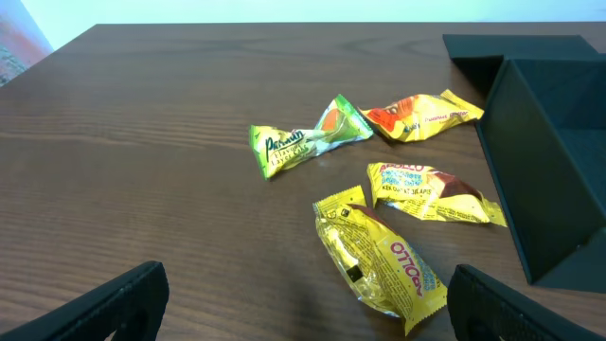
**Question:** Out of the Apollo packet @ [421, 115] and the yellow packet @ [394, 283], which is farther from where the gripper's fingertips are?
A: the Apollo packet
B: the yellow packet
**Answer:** A

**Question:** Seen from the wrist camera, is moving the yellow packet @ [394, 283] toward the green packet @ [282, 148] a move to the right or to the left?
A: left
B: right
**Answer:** A

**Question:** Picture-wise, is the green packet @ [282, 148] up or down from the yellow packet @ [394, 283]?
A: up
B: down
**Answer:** A

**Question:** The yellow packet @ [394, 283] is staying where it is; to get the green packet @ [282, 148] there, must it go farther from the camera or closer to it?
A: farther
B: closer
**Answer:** B

